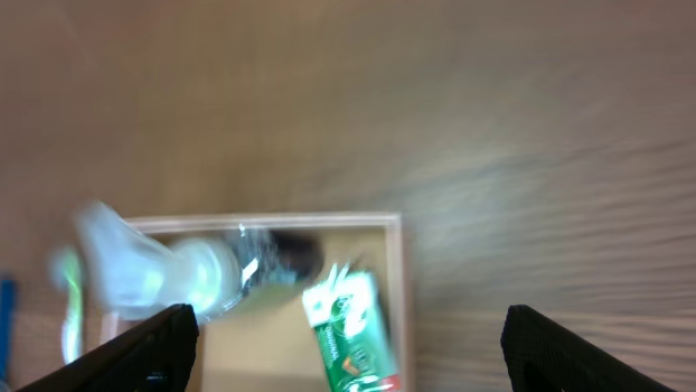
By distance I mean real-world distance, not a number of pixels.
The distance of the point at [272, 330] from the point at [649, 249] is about 29.7 cm.
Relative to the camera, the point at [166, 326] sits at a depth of 8.2 cm.
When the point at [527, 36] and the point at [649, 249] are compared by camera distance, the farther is the point at [527, 36].
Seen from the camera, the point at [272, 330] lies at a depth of 31.2 cm.
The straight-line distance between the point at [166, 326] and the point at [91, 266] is 36.4 cm.
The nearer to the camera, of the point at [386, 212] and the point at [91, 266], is the point at [386, 212].
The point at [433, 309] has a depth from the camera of 28.7 cm.
